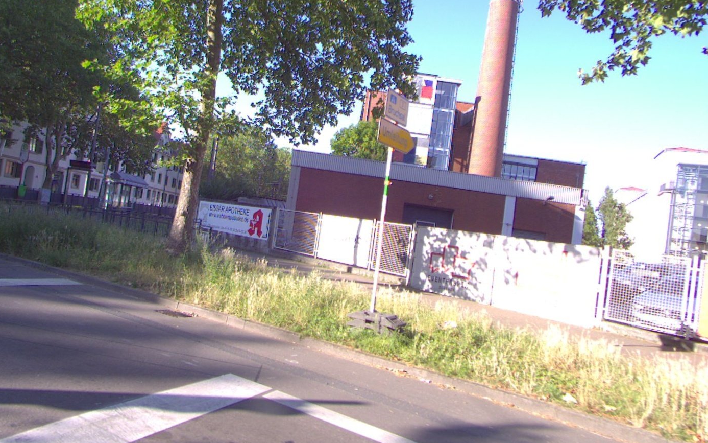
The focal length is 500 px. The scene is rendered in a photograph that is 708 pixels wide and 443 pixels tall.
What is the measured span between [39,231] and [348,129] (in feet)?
145

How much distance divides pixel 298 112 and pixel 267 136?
4.99 feet

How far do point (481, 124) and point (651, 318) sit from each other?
1695 inches

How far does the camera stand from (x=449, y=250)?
14472mm

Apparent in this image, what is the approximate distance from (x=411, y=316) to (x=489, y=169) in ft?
148

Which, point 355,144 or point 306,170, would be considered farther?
point 355,144

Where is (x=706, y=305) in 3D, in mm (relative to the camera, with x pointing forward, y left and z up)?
(10548, -6865, -1581)

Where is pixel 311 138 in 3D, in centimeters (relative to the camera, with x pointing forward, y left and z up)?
(1682, 143, 269)

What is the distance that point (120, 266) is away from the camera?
31.8 feet

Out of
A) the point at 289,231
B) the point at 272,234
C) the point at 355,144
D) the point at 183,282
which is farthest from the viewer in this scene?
the point at 355,144

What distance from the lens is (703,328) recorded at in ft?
34.6

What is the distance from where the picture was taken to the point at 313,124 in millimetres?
15757

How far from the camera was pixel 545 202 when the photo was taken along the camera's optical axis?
26431 millimetres

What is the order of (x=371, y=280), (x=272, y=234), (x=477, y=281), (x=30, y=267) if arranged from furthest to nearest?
(x=272, y=234) > (x=371, y=280) > (x=477, y=281) > (x=30, y=267)

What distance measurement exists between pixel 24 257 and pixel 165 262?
2.75 m

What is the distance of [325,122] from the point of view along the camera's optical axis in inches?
605

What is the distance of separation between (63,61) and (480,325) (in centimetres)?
3105

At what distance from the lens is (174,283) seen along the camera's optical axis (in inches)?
344

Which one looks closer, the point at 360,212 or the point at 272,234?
the point at 272,234

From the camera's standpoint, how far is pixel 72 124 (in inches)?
1865

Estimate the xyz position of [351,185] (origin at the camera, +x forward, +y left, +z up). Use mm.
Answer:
(26224, 140, 1825)

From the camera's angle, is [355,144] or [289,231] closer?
[289,231]

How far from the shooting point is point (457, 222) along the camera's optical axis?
26413 mm
